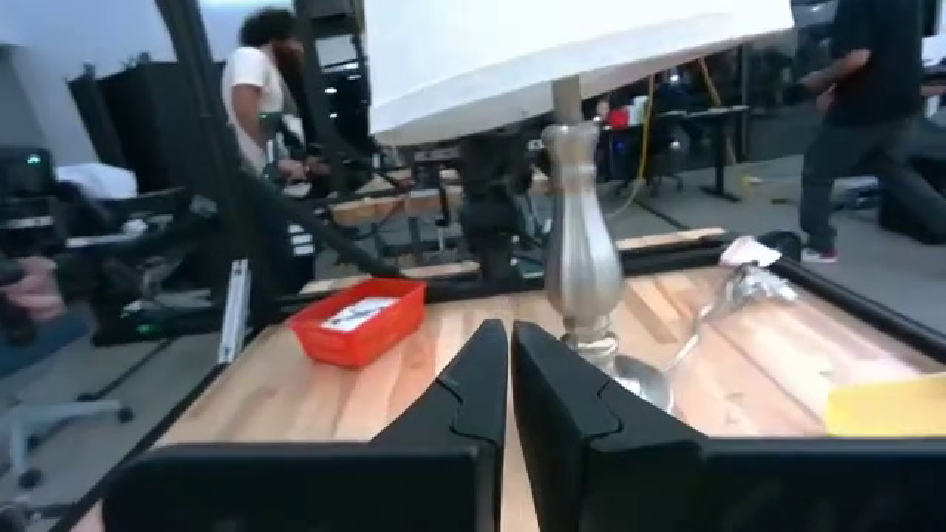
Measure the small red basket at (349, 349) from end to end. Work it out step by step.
True size: about 16.4 cm
Edge pixels: (305, 352), (423, 293)
Apparent size = sqrt((423 - 305)^2 + (352 - 293)^2) = 132 px
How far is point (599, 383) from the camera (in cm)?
7.4
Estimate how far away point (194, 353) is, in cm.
265.5
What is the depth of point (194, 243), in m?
0.840
